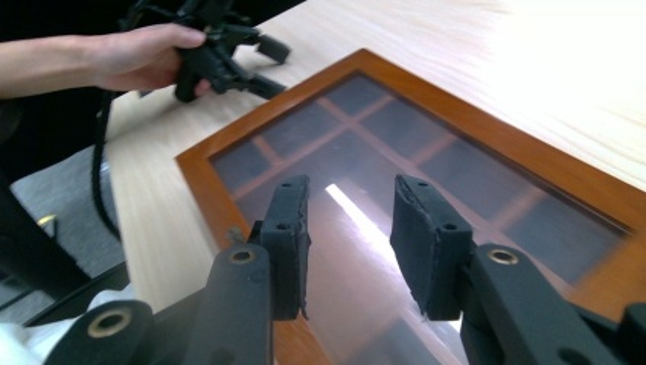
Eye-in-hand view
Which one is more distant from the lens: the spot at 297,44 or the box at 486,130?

the spot at 297,44

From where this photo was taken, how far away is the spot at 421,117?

~25.0 cm

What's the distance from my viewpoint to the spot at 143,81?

~38.3 cm

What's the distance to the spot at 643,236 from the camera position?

~16.1 cm

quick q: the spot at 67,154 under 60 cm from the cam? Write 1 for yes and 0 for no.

0

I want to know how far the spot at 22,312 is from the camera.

~112.6 cm

